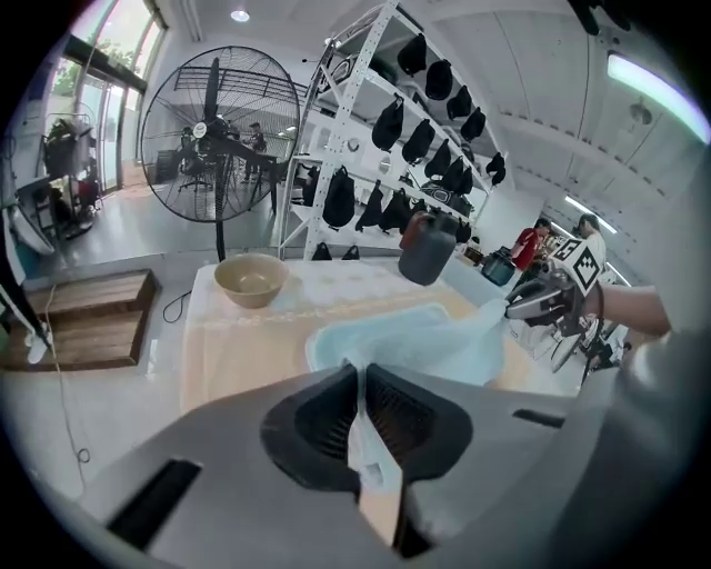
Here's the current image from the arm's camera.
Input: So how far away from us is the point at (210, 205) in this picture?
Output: About 59.7 cm.
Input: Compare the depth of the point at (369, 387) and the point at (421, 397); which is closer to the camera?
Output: The point at (421, 397).
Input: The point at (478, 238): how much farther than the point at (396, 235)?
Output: About 330.4 cm.
